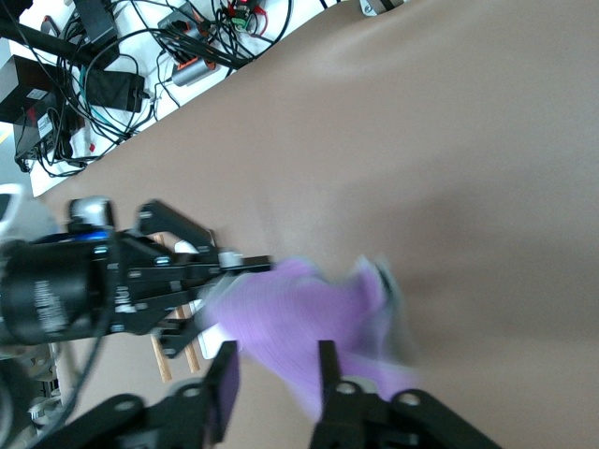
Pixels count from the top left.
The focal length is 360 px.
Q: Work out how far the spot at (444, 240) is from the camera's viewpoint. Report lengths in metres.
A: 0.472 metres
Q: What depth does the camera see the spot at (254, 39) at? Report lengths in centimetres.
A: 63.3 centimetres
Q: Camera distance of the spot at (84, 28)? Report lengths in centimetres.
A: 81.9 centimetres
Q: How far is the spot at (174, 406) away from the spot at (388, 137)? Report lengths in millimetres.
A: 465 millimetres
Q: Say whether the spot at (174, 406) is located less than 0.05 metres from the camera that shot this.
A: No
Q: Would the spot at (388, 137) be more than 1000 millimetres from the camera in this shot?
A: No
